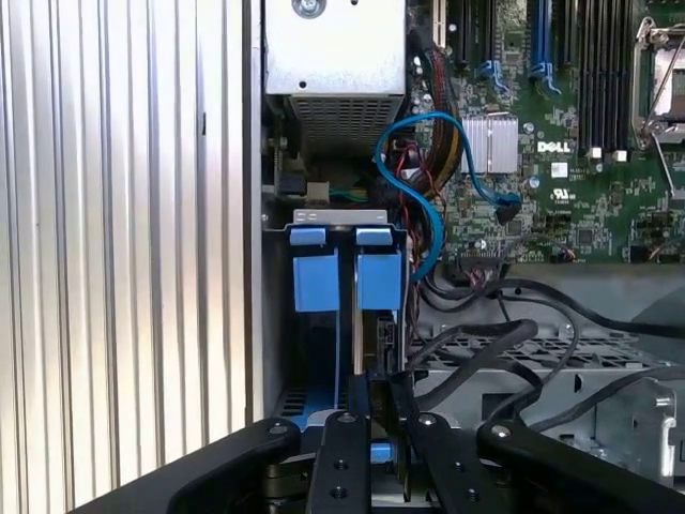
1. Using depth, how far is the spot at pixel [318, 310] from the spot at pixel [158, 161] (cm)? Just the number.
22.6
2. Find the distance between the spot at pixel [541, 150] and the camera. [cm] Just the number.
33.2
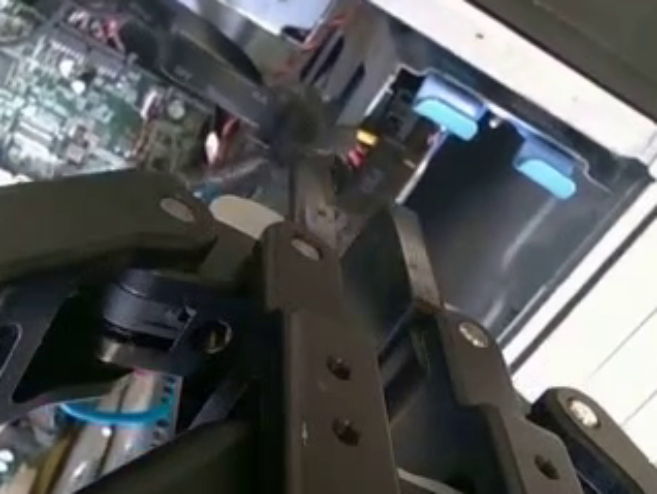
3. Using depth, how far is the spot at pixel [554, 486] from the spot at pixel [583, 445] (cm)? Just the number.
2.2
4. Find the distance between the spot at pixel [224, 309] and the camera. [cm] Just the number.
11.1
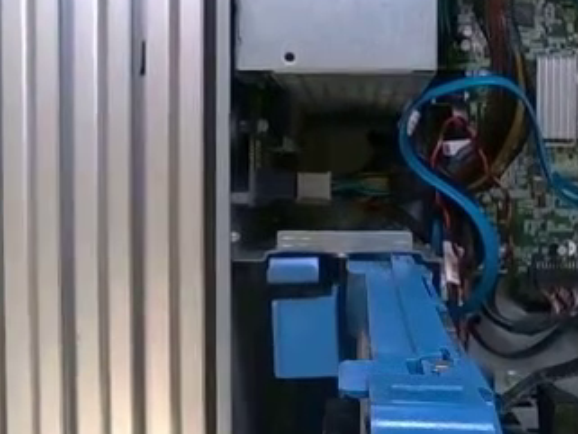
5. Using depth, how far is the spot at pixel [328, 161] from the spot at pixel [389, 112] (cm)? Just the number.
4.5
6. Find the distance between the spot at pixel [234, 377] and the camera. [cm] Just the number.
22.9
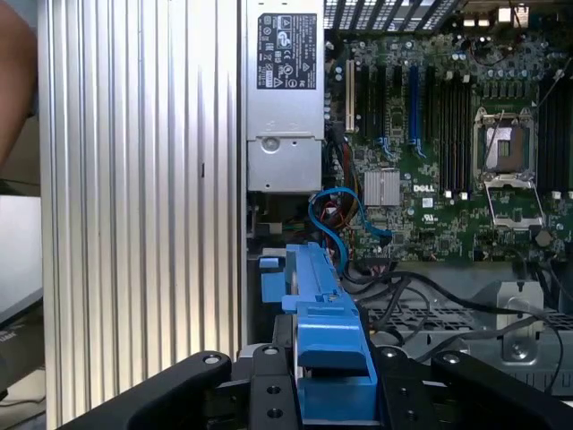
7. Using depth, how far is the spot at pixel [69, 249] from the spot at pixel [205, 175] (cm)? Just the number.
20.9
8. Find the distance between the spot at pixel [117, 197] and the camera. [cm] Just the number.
46.2
